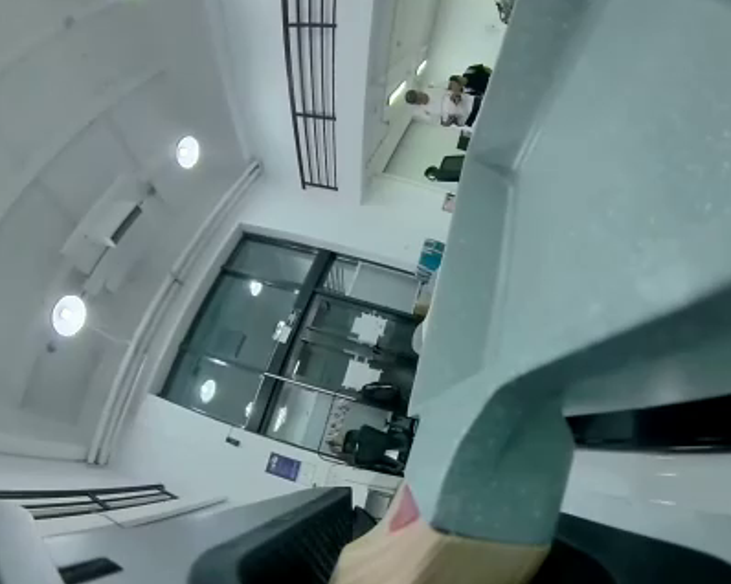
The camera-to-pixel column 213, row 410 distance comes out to 3.80 m.
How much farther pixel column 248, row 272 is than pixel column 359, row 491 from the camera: 2.15 m.
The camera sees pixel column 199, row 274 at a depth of 4.70 m.
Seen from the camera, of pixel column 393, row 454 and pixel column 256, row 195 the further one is pixel column 256, row 195.
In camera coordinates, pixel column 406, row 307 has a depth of 4.77 m.
